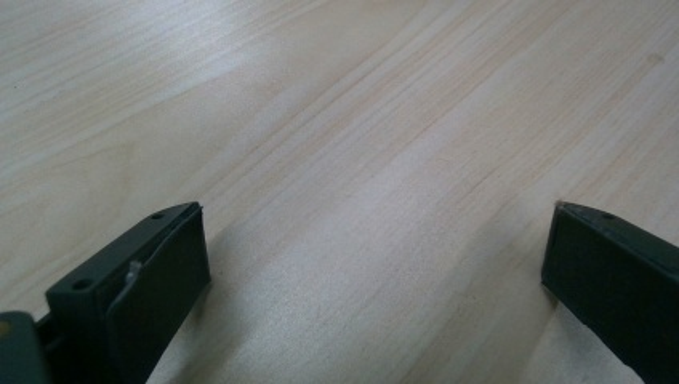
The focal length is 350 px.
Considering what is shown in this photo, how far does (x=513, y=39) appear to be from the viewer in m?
0.143

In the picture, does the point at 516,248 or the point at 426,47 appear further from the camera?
the point at 426,47

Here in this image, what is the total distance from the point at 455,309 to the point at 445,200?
3.3cm

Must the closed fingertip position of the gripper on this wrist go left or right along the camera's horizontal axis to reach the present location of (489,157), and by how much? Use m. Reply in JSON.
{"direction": "right", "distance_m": 0.041}

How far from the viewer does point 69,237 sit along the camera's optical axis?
4.13 inches

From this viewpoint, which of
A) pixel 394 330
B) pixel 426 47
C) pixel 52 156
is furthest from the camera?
pixel 426 47

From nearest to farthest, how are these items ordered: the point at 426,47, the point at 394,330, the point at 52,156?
the point at 394,330 → the point at 52,156 → the point at 426,47

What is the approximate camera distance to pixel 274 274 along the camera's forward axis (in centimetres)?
10.0

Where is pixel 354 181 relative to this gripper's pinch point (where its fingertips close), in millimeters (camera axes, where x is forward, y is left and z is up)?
(1, 5, 10)

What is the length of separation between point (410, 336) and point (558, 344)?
40mm

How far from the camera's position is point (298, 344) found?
0.091 metres

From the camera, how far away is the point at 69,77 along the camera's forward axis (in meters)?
0.132

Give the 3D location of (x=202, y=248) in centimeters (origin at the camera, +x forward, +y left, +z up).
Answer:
(8.2, 3.2, -1.4)

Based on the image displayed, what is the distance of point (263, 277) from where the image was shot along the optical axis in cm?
10.0

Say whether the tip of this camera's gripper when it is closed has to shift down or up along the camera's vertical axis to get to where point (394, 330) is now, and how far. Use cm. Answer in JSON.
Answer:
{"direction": "down", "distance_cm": 3.1}

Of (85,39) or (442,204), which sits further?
(85,39)

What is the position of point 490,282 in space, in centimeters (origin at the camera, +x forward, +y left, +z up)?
(9.9, -4.4, -2.6)

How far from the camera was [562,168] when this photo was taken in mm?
115

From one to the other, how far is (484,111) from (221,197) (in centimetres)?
9.7

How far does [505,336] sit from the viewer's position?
0.093 m

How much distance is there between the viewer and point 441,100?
0.128 meters

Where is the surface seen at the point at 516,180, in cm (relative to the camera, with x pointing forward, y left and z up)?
(11.4, -5.9, 0.4)

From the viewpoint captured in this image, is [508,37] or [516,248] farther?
[508,37]

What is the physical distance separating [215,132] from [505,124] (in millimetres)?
103

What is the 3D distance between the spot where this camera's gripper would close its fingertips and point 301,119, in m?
0.042

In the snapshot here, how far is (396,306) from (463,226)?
33 millimetres
